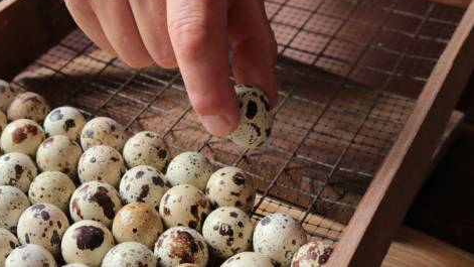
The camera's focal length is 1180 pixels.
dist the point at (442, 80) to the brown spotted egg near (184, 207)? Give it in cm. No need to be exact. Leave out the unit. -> 15
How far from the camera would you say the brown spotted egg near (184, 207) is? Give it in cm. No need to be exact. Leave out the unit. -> 60
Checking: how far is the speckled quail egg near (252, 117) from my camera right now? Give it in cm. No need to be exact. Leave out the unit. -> 58
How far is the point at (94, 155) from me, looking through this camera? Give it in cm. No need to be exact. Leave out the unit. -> 63
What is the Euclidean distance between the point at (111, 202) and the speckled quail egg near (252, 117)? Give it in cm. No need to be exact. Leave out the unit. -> 8
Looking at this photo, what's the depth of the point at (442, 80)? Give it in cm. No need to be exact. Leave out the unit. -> 61
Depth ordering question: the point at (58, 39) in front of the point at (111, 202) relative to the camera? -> no
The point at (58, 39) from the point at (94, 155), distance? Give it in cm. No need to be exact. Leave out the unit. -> 15
